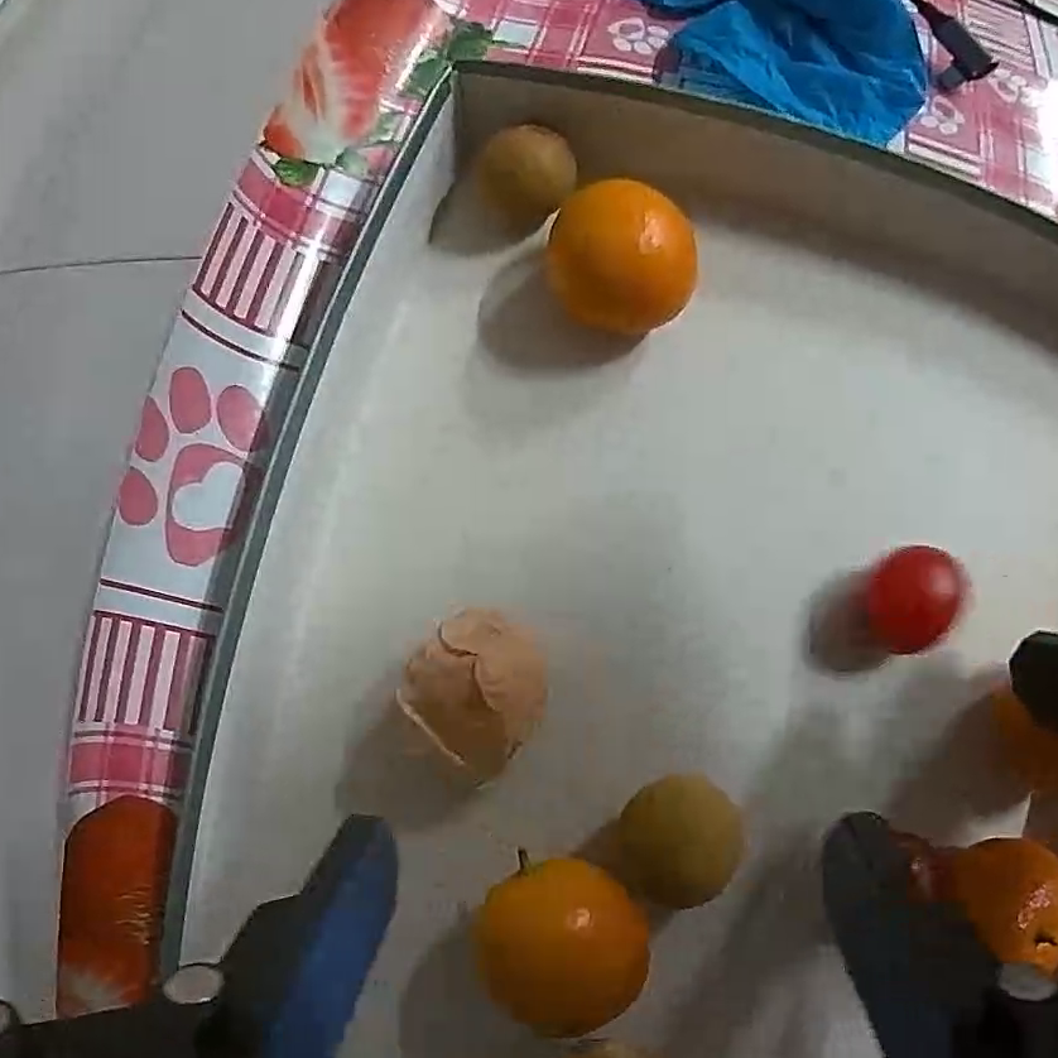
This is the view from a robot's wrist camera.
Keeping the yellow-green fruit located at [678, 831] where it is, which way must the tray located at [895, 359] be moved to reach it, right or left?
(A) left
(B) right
A
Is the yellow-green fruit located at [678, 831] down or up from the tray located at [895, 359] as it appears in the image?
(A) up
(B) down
B
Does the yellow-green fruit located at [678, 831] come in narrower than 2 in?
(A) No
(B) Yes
B
